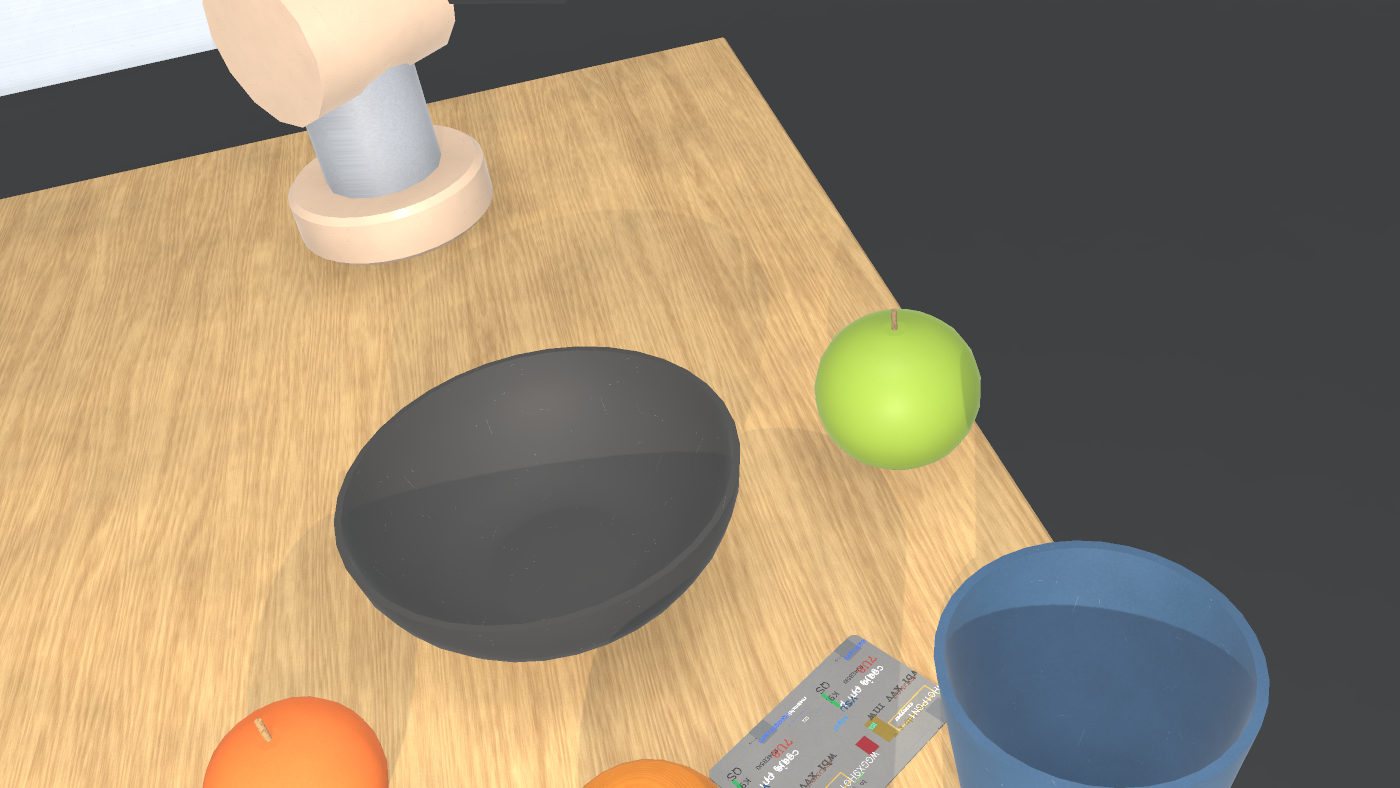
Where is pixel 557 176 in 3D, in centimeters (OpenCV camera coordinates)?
(-9.7, -14.8, 83.3)

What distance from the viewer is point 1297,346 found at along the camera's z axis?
195.4cm

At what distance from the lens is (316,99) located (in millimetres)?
700

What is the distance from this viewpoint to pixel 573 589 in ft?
1.746

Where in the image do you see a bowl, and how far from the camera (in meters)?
(541, 502), 0.576 meters

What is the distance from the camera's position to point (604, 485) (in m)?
0.578

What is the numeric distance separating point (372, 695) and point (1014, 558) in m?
0.278

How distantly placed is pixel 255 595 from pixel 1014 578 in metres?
0.354

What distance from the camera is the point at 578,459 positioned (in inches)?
23.01

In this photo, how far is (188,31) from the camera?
3.570 metres

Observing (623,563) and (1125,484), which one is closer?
(623,563)

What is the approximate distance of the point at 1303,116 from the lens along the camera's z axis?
2.496 metres

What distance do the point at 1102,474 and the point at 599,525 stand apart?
4.553ft

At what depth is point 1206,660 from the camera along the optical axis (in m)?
0.360

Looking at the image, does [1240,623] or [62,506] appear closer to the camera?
[1240,623]

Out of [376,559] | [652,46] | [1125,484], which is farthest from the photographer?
[652,46]

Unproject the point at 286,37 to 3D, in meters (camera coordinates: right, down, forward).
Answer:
(-0.230, -0.198, 0.681)

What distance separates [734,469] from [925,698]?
116mm
